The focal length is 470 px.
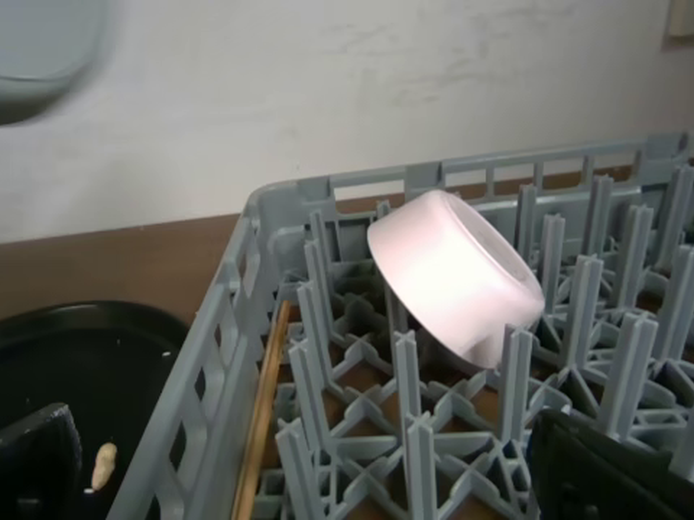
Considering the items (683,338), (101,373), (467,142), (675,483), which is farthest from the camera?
(467,142)

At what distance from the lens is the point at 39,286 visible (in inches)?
20.68

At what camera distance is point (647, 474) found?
69mm

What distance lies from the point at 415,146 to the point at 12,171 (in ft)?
1.796

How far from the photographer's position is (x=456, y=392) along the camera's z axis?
293 millimetres

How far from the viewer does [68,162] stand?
59.6cm

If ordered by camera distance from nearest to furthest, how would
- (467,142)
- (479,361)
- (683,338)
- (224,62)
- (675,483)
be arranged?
(675,483)
(479,361)
(683,338)
(224,62)
(467,142)

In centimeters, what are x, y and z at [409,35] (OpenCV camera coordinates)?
(6.9, -25.3, 53.5)

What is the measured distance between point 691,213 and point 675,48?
9.13 inches

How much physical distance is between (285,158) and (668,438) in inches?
18.70

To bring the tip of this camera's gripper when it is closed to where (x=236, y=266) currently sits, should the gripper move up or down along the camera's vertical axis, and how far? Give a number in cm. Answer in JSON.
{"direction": "up", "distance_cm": 3.0}

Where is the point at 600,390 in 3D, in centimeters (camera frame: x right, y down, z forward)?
(15.3, 8.0, 30.2)

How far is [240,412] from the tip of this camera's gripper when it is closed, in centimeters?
19.2

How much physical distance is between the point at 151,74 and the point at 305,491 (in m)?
0.520

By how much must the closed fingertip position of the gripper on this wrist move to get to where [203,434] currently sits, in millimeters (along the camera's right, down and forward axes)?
(-61, 52, 131)

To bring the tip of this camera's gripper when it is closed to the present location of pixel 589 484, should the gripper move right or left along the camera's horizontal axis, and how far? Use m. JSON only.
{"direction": "right", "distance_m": 0.049}

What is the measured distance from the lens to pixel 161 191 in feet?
2.028

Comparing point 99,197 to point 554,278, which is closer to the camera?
point 554,278

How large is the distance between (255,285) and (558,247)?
215mm

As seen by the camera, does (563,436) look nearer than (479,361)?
Yes

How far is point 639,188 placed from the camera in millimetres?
419

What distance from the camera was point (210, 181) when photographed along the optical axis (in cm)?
61.2

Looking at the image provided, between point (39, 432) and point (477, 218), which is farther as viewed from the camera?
point (477, 218)

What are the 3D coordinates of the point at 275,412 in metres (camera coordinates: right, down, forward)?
(-0.047, 0.098, 0.299)

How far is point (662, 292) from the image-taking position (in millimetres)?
375

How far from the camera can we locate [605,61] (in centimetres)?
55.5

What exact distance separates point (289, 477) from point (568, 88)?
21.44 inches
